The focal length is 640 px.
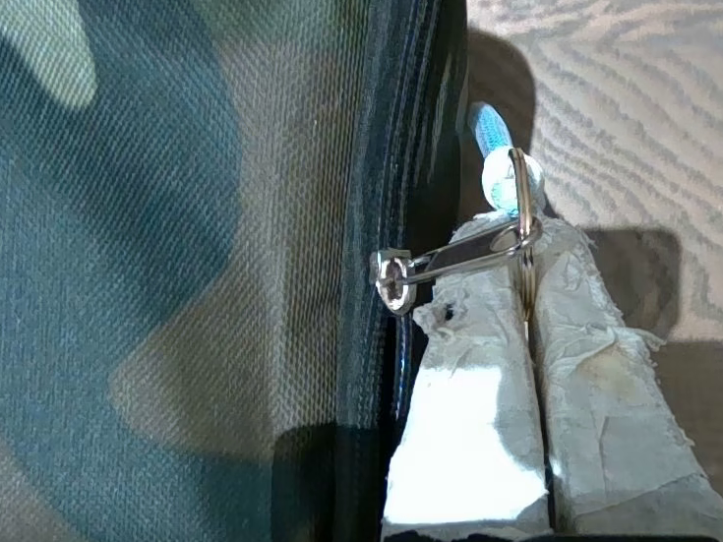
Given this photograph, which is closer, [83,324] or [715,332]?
[83,324]

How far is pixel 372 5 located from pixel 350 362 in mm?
65

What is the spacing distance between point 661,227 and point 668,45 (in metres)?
0.083

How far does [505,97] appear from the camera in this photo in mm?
284

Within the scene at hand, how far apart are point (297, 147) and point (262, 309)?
0.031 meters

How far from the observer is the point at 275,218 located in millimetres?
122

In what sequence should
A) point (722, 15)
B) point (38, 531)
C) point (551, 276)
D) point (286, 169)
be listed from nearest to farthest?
1. point (551, 276)
2. point (286, 169)
3. point (38, 531)
4. point (722, 15)

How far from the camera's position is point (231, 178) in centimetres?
12.3

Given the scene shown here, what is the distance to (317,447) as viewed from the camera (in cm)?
12.4

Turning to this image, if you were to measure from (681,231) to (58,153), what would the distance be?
24.5cm

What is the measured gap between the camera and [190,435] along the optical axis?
13.3 cm

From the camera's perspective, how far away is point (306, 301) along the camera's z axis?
0.122 metres

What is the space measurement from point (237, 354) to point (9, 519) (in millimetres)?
61

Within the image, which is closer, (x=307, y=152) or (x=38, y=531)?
(x=307, y=152)

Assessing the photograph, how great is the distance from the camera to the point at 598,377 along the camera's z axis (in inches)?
3.23

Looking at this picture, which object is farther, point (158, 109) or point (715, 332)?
point (715, 332)

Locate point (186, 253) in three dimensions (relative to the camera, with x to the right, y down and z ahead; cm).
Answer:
(-3.3, -0.3, 12.8)

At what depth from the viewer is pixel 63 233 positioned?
135mm

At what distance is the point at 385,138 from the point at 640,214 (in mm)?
198

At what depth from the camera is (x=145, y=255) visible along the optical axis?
13.1 cm

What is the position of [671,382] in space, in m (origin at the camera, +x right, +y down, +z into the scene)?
(0.141, 0.051, 0.272)

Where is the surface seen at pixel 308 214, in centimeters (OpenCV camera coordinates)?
(-0.9, -1.0, 12.1)

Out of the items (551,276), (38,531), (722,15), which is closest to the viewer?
(551,276)
